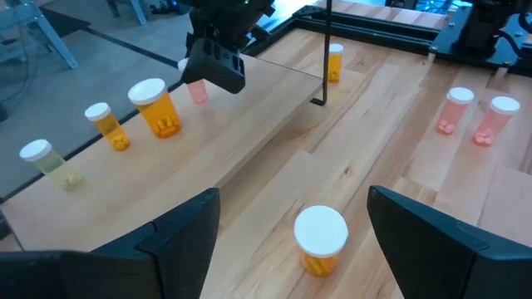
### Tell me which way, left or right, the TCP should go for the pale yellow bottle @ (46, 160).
left

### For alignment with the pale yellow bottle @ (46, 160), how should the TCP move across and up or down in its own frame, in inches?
left by 9.8 and down by 2.0

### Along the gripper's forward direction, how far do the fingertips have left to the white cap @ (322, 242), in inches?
3.4

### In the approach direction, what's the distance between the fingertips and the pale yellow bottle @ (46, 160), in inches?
6.6

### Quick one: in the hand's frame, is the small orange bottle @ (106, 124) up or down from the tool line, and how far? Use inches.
down by 1.0

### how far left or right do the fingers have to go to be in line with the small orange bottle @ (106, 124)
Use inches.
left by 8.2

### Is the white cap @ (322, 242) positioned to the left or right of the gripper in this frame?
right

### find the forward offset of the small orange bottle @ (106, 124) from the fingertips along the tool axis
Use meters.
0.219

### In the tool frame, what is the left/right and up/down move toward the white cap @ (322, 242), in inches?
right by 1.3 and down by 3.5

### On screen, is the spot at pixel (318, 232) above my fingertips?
no

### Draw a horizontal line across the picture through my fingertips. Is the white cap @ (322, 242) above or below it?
below

